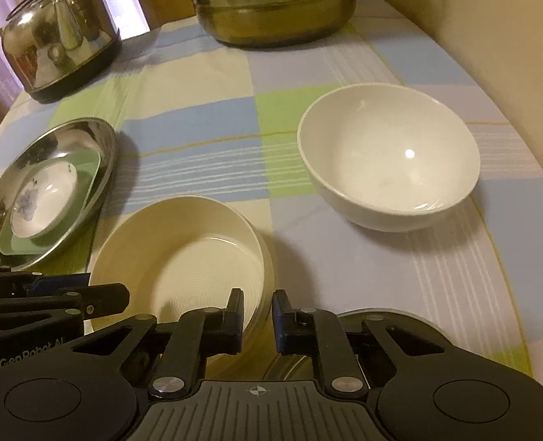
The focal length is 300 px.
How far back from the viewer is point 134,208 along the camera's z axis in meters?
0.26

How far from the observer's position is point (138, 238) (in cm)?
17.9

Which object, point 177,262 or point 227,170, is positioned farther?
point 227,170

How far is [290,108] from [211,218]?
172 millimetres

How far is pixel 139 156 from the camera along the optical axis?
0.967 feet

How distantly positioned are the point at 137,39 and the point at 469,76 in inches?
23.48

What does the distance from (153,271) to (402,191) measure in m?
0.18

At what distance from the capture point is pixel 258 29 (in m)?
0.34

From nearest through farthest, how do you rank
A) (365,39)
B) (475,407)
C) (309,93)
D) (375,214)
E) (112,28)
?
(475,407), (375,214), (309,93), (365,39), (112,28)

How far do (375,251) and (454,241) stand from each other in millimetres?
66

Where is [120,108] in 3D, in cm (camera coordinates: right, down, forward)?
(-20.4, -15.4, 35.7)

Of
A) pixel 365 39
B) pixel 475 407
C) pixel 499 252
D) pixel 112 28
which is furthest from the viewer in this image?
pixel 112 28

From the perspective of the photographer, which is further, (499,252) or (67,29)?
(67,29)

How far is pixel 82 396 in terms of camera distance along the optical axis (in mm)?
45

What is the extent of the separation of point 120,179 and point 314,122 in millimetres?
200

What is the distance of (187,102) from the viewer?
0.33m

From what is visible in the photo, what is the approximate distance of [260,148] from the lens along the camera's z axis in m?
0.27

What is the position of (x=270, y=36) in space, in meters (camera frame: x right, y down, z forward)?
(0.001, -0.243, 0.350)

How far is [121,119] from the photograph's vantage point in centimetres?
34.1

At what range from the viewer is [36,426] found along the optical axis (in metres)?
0.03

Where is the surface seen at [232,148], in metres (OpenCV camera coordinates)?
(-0.036, -0.068, 0.278)

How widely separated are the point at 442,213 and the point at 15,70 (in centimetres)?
67.1

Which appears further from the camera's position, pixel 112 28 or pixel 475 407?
pixel 112 28
